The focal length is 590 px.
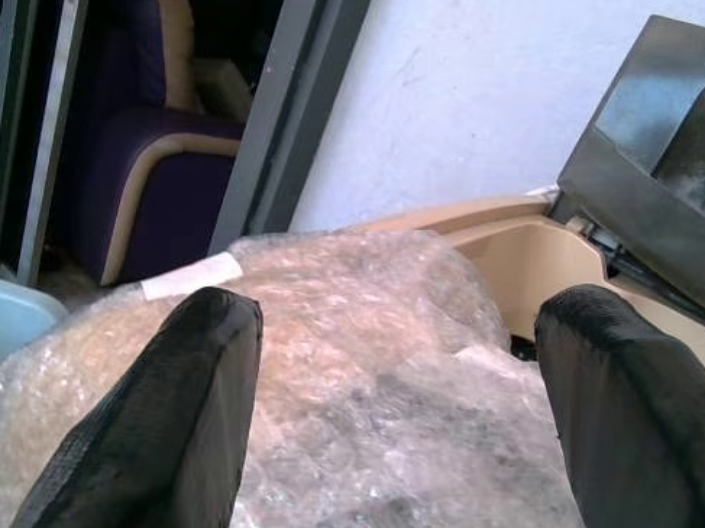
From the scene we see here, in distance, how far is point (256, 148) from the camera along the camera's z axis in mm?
764

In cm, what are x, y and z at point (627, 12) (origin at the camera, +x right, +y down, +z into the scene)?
(25.4, -23.3, 54.0)

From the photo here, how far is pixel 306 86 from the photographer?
0.729m

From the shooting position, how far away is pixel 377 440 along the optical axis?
0.534 ft

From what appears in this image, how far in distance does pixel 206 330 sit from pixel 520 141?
0.590 m

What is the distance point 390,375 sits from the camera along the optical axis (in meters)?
0.191

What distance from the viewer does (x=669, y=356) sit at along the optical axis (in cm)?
7.1

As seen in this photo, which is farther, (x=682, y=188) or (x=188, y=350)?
(x=682, y=188)

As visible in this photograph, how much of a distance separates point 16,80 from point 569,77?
1.169 meters

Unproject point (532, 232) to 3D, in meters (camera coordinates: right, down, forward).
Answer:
(0.136, -0.024, 0.443)

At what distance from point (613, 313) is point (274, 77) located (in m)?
0.691

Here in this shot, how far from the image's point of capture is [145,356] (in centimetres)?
7.2

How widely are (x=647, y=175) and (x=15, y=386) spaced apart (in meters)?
0.414

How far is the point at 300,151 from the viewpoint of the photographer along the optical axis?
2.500 ft

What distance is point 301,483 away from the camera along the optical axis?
0.488 ft

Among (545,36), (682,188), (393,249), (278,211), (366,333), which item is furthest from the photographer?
(278,211)

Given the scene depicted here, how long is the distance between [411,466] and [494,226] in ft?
0.920

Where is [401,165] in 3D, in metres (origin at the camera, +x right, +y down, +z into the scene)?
(0.059, -0.118, 0.703)

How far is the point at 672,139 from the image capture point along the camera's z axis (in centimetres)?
41.8

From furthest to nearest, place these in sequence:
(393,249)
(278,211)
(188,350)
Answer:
(278,211)
(393,249)
(188,350)

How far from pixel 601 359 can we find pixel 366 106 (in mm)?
664

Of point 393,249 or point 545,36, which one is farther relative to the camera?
point 545,36
